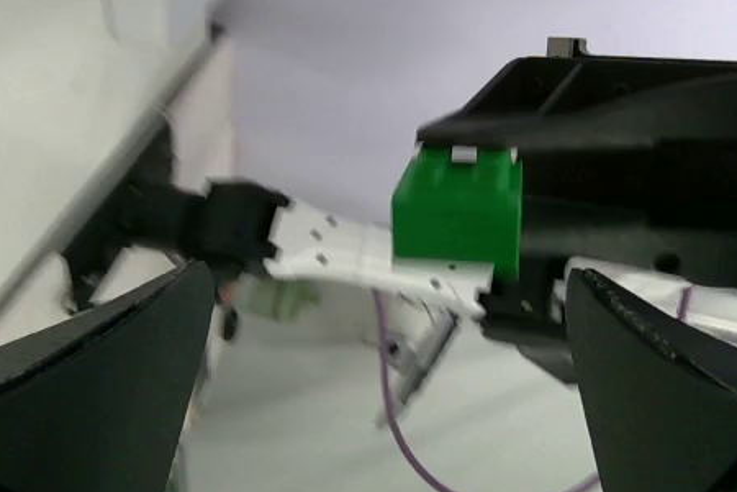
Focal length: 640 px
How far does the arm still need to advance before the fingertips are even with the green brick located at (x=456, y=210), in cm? 1.7
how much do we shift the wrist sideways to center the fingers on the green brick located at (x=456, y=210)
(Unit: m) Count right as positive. 0.016
